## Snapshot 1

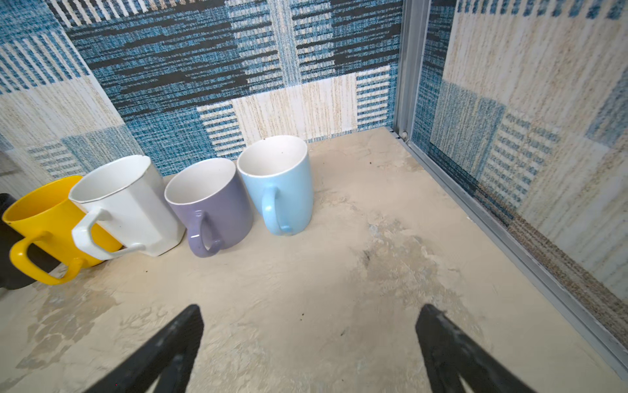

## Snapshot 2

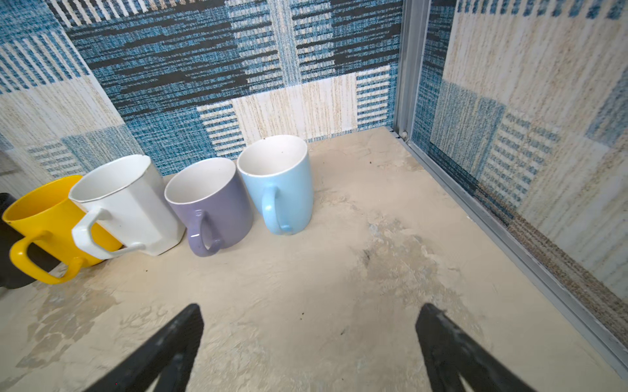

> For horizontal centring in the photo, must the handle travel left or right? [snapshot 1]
right
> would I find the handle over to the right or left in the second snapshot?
left
